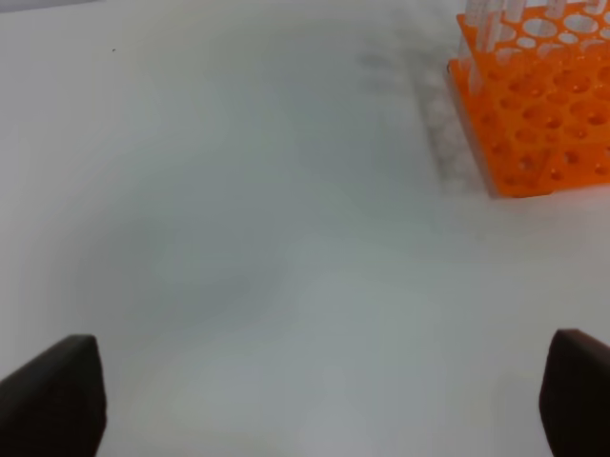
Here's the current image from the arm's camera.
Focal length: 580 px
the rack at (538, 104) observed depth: 0.42 metres
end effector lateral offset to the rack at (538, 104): 0.16 metres right
